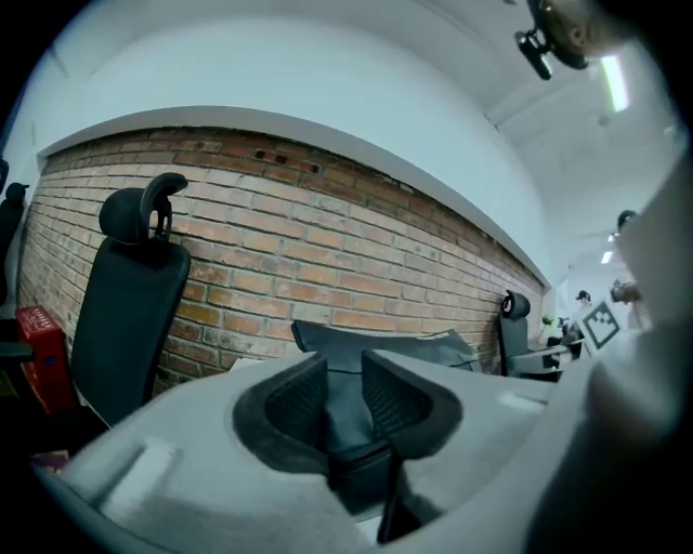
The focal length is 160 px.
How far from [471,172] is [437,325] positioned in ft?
2.297

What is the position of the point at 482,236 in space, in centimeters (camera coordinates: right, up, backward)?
(78.5, 22.1, -76.7)

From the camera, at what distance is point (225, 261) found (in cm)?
38.9

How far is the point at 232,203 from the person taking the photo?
15.67 inches

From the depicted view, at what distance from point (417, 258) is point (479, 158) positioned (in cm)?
70.1

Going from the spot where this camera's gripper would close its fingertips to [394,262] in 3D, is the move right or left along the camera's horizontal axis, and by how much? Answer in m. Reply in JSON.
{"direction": "right", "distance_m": 0.163}

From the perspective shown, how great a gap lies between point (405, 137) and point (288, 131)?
37.8 cm

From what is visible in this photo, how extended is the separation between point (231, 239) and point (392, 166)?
0.548 metres

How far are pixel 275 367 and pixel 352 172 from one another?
1.997 ft

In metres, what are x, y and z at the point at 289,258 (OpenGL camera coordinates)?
(-0.159, 0.047, -0.447)

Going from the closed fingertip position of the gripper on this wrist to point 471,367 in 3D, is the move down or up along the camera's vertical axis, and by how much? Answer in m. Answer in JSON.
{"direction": "down", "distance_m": 0.090}

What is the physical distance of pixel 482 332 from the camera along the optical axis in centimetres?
73.5

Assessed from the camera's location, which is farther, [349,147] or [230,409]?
[349,147]

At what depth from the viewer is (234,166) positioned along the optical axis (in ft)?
1.308

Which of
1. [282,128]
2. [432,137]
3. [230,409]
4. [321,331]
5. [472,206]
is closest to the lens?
[230,409]

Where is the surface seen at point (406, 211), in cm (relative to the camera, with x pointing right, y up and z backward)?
(23.5, 24.5, -58.8)

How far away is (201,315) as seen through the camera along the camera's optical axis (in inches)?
14.07

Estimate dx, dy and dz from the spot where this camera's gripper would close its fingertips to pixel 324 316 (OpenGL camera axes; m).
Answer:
(-0.071, -0.070, -0.359)

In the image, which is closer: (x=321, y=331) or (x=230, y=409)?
(x=230, y=409)

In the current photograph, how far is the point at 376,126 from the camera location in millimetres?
401

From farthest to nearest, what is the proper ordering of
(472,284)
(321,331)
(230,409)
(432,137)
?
(472,284) > (432,137) > (321,331) > (230,409)

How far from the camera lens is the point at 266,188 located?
43.2 cm

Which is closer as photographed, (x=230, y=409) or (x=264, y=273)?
(x=230, y=409)

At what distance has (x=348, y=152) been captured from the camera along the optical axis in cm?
44.8

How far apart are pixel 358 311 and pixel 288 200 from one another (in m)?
0.403

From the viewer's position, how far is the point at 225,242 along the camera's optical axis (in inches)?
15.38

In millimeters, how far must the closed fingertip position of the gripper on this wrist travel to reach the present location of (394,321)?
477
